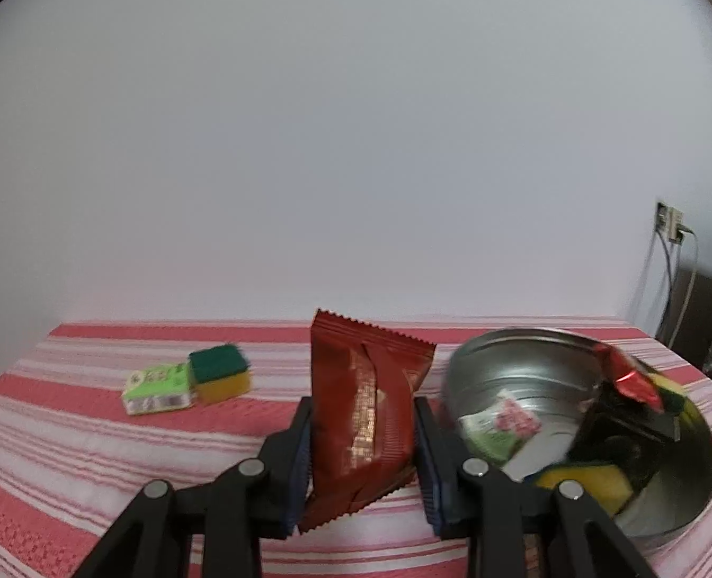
depth at the green-topped yellow sponge block at pixel (220, 374) = 10.2 in
camera distance the small green-and-white printed packet at pixel (158, 388) minus the surface at (318, 418) = 5.0 in
the surface at (571, 340) distance from lens = 11.4 in
the small green-and-white printed packet at pixel (158, 388) ↔ the green-topped yellow sponge block at pixel (220, 374) distance = 2.3 in
camera depth of the surface at (340, 406) = 4.0 in
camera proximity the surface at (161, 385) vs the surface at (434, 463) = the surface at (434, 463)
distance to the surface at (147, 114) minus distance to the surface at (224, 461) = 4.9 in
